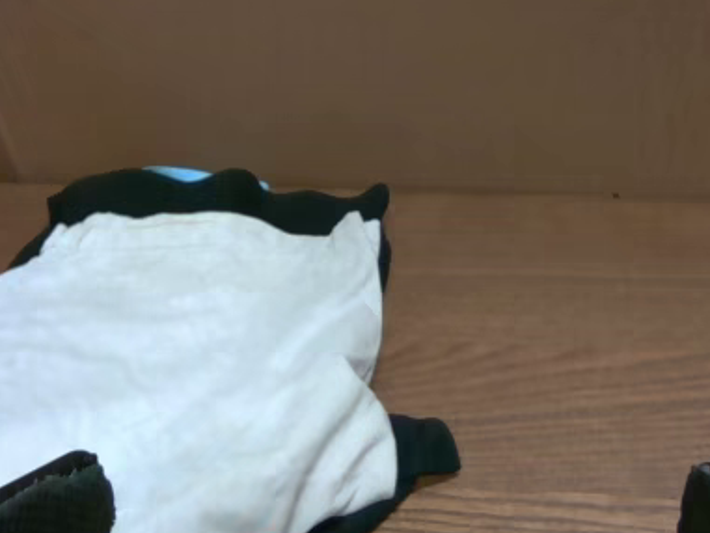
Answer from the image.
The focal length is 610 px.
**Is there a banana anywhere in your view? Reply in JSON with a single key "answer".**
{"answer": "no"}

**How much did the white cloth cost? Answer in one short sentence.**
I can't tell the cloth's price from a photo.

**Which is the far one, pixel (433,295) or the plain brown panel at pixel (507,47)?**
plain brown panel at pixel (507,47)

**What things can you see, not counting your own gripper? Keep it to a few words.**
White cloth, black cloth, a bit of light blue, wood-grain surface, brown panel

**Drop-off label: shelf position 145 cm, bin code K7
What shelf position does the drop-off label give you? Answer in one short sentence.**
The label gives a shelf position of 145 cm.

